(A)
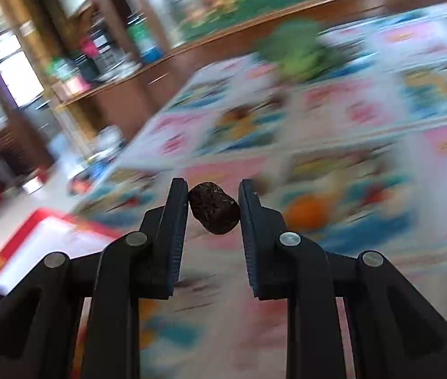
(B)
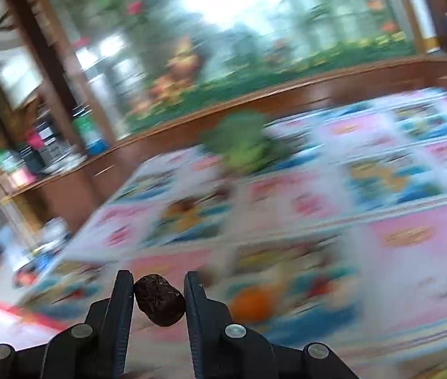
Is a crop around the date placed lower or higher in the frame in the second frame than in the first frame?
lower
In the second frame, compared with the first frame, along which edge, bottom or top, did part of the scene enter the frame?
top
